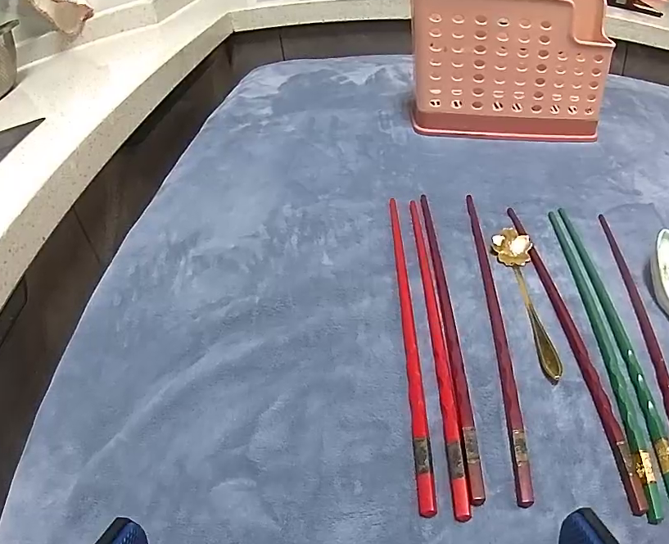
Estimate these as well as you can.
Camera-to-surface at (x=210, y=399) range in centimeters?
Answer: 27
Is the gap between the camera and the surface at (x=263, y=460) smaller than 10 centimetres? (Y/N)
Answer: N.
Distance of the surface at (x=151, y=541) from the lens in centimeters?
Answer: 21
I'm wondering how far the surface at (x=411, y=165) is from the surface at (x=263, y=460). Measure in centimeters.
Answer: 28
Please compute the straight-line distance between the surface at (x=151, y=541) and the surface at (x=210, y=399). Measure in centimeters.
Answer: 9
